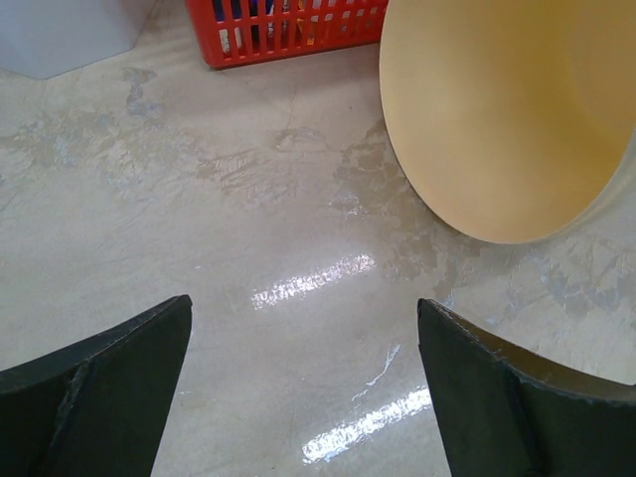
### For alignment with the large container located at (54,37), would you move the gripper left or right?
Left.

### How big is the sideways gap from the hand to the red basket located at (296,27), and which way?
Left 1.6 centimetres.

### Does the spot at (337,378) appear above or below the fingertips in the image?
Below.

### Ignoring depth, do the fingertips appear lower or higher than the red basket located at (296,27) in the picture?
Lower.

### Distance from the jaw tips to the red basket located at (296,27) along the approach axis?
32.2 centimetres.

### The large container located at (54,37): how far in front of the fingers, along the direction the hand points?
27.6 centimetres.

